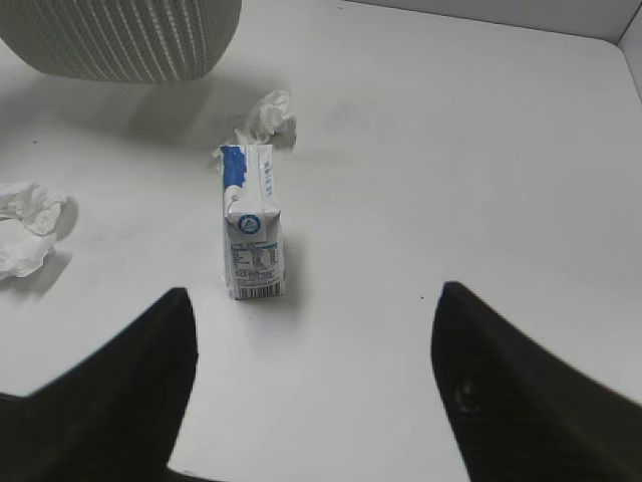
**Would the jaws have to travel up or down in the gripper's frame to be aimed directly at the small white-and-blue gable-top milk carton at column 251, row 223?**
Down.

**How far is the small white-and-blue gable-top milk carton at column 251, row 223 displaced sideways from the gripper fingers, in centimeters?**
Left 3.7 cm.

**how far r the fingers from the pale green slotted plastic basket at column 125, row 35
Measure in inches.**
Around 13.4 in.

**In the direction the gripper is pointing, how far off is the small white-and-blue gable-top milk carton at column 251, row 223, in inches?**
Around 6.4 in.

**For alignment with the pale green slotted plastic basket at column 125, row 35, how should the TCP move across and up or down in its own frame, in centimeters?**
Left 14.1 cm / up 4.7 cm.

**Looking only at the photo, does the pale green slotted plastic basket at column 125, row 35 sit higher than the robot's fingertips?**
Yes.

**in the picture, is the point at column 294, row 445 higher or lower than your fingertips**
Lower.

